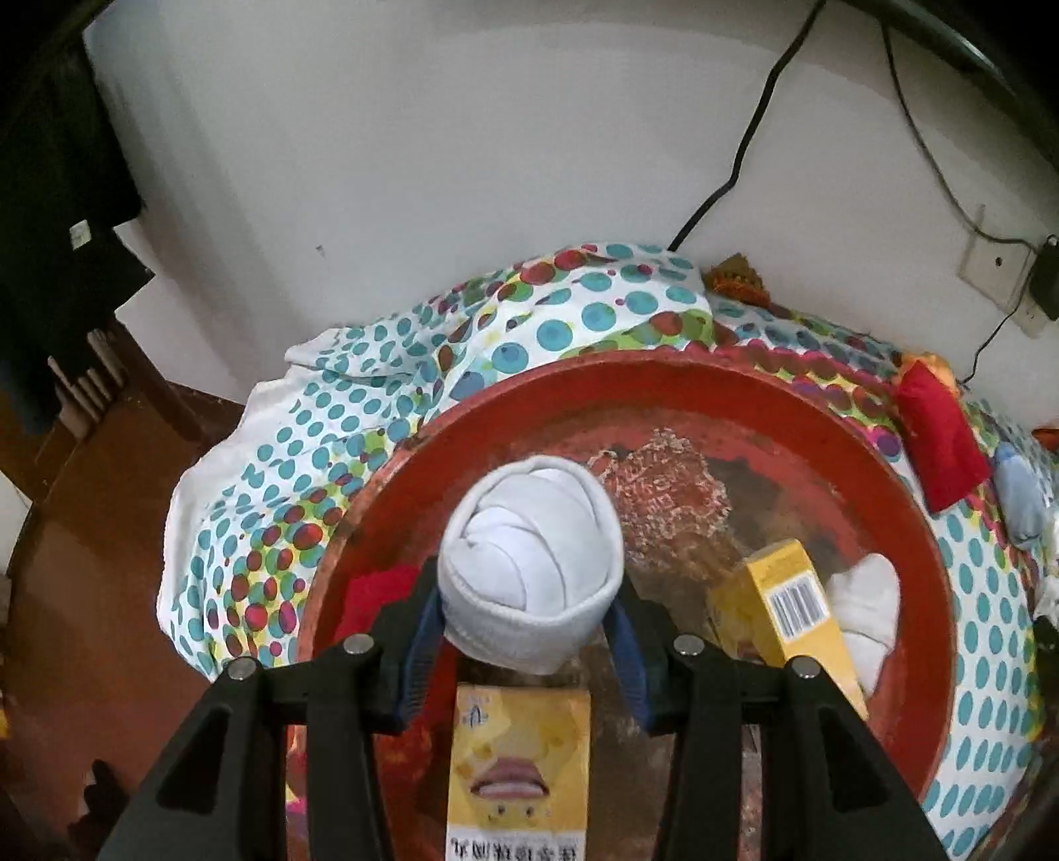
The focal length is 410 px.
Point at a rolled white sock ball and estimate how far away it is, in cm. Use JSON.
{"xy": [529, 556], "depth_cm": 9.0}
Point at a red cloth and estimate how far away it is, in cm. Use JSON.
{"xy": [371, 593], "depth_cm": 14.5}
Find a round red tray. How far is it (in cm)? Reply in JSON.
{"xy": [669, 370], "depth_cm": 21.9}
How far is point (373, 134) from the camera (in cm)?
30.5
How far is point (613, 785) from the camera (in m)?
0.129
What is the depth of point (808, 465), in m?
0.209
